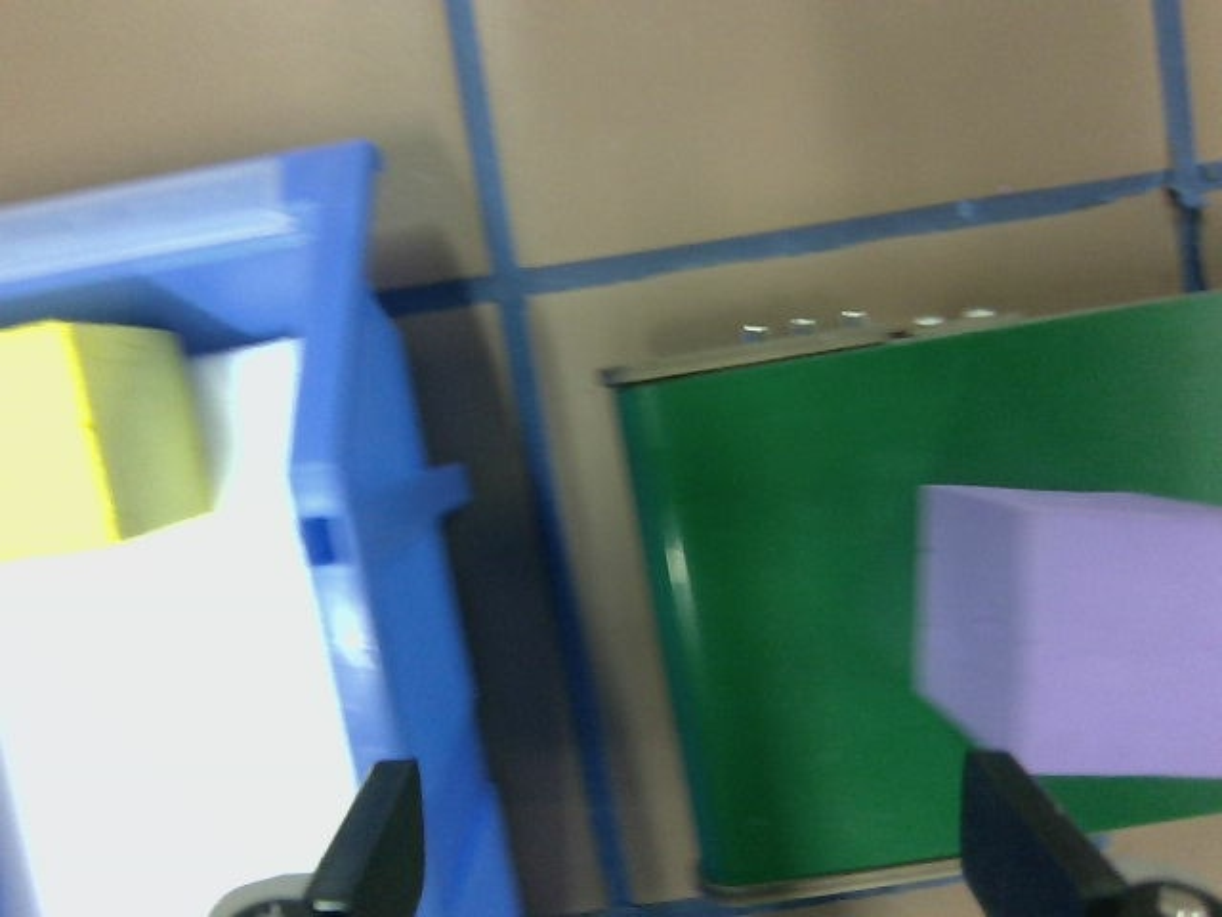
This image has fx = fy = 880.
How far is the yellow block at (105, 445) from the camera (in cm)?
26.2
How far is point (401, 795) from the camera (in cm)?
13.0
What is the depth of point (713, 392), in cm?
26.2
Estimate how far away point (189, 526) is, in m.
0.31
